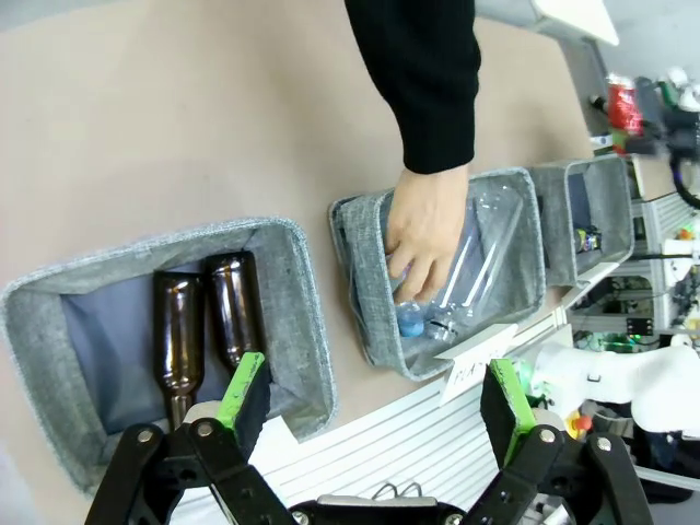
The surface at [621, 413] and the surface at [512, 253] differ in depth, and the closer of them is the surface at [512, 253].
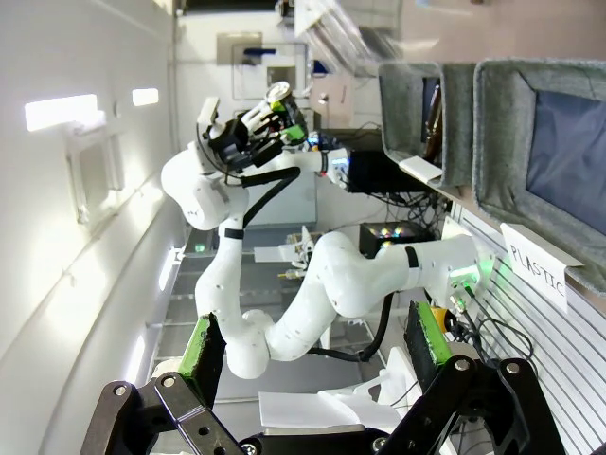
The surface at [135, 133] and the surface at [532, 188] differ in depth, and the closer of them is the surface at [532, 188].
